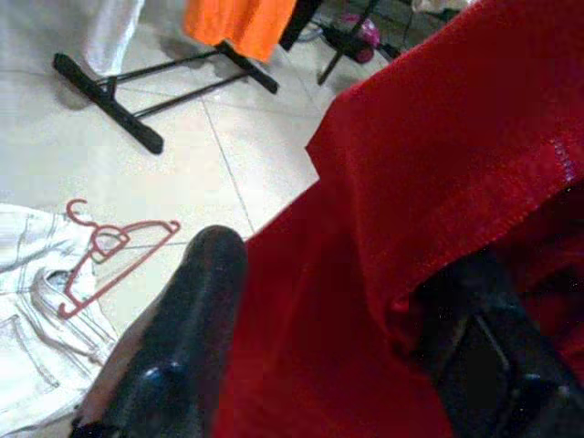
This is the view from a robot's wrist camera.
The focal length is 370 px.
Is it the spot at (483,324) or the spot at (28,318) that's closer to the camera? Answer in a sentence.
That's the spot at (483,324).

From the camera's point of view, is the spot at (51,88) or the spot at (416,280) farther away? Answer in a sentence.
The spot at (51,88) sits farther back.

Which has the larger distance to the camera, the spot at (58,323) or the spot at (195,252)? Answer in a sentence.
The spot at (58,323) is further.

Guess how far the spot at (73,102) is from the lens. Answer in a sentence.
It's about 92.6 centimetres away.

